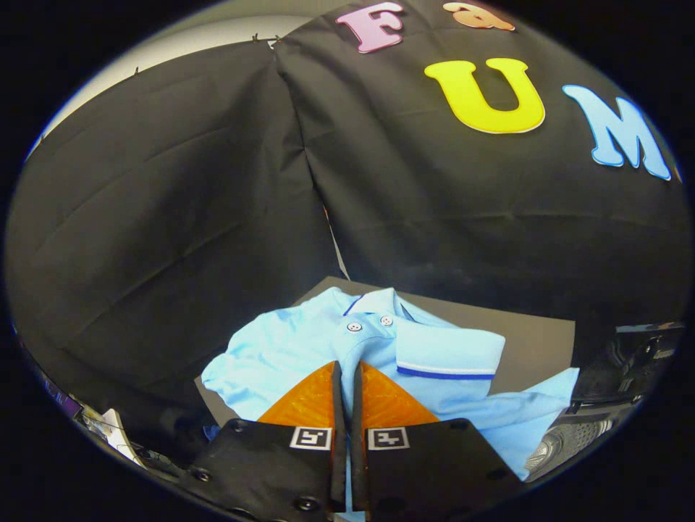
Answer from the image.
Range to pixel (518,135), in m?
Roughly 0.403 metres.
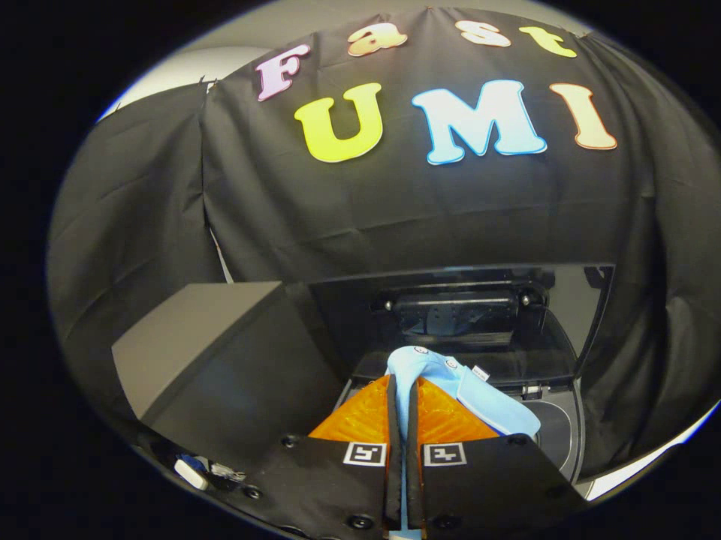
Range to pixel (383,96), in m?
Roughly 0.586 metres.
